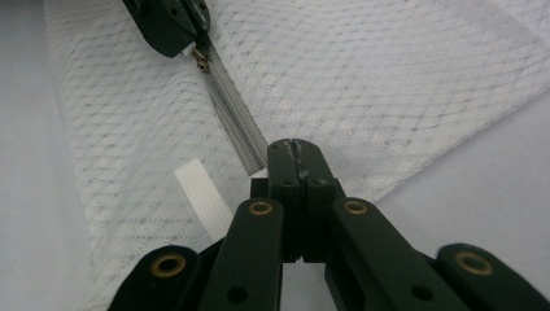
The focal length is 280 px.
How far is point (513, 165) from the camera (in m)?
0.10
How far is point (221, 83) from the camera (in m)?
0.14
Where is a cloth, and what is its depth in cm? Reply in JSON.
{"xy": [379, 79], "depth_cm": 12.6}
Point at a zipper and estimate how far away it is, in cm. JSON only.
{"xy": [245, 135], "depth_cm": 11.2}
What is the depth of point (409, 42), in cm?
13.2
